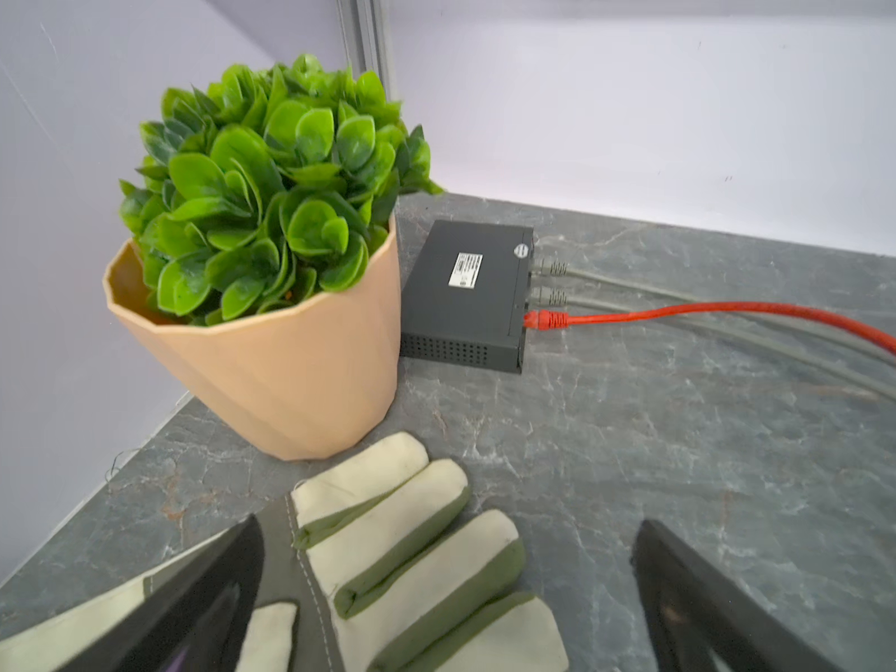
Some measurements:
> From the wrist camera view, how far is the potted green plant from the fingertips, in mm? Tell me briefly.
That's about 117 millimetres.
